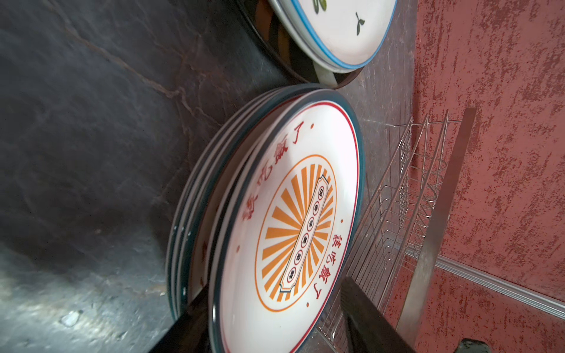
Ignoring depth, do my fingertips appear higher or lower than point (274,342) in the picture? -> higher
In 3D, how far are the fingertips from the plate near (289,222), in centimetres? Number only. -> 5
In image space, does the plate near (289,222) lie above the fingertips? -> yes
